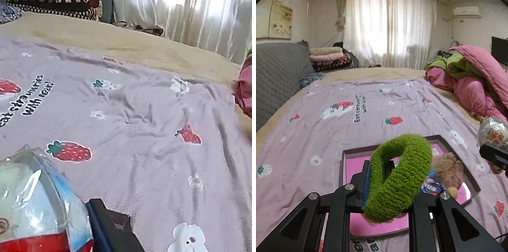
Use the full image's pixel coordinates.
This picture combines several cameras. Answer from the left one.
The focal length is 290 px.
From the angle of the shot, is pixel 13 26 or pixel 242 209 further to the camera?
pixel 13 26

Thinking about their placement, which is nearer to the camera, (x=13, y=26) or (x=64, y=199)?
(x=64, y=199)

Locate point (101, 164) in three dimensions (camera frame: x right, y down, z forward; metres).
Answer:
(-0.041, 0.064, 0.491)

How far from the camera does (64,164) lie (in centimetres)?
46.2

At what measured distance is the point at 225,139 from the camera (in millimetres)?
645

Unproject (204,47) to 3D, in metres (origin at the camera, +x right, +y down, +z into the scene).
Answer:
(0.819, -0.755, 2.747)

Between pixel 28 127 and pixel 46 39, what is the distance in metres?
0.71

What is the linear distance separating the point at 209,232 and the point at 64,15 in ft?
5.78

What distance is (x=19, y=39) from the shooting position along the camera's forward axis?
97.0 centimetres

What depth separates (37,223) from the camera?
0.269ft

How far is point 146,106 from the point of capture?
2.339 ft

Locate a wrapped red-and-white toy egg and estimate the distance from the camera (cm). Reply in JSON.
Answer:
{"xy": [29, 245], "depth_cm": 7.7}

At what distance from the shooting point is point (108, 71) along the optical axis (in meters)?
0.85

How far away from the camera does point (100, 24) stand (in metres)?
1.65

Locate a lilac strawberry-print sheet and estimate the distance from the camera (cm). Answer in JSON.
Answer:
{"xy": [76, 113], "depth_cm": 60.7}

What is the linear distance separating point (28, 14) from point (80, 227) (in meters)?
1.73

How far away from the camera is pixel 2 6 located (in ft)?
4.83

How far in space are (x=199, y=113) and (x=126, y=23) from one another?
202.0cm

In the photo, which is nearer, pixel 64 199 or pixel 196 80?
pixel 64 199
